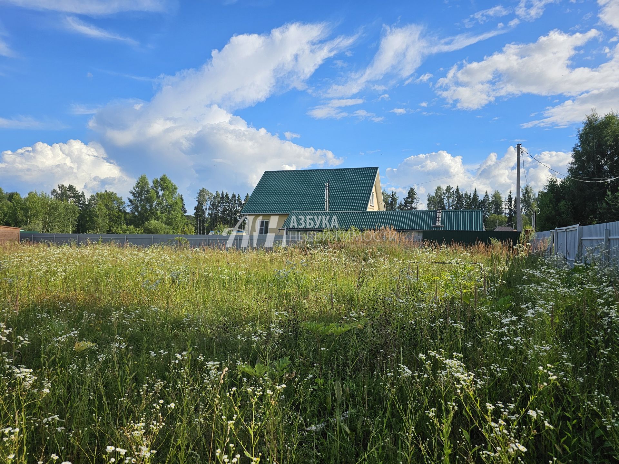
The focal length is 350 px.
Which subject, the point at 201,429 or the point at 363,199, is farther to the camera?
the point at 363,199

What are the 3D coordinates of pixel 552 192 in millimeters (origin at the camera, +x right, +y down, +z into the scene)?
(23431, -3814, 33375)

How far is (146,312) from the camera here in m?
4.60

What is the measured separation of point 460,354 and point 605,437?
874 mm

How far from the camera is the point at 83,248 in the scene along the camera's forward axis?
1030 cm

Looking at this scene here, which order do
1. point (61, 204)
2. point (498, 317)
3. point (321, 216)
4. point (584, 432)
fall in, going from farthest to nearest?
1. point (61, 204)
2. point (321, 216)
3. point (498, 317)
4. point (584, 432)

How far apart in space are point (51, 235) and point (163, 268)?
2124 cm

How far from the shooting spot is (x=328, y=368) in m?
2.96

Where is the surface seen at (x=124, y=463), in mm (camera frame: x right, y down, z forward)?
(-927, 1162, 1733)

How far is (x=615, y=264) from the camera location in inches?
249

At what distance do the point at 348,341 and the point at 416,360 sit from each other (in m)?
0.66

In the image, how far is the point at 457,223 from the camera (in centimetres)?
2525

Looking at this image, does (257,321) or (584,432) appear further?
(257,321)

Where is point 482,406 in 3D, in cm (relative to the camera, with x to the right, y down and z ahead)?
(122, 124, 245)

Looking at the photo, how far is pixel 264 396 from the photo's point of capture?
2396 mm

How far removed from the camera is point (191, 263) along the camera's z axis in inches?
324

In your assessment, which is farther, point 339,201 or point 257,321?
point 339,201

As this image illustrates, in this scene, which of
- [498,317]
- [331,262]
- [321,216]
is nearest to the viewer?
[498,317]

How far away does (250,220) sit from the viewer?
32000mm

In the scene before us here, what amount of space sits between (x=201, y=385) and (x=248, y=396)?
0.36 metres

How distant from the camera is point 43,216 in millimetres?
52406

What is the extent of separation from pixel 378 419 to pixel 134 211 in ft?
200

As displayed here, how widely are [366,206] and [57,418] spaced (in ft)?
91.8
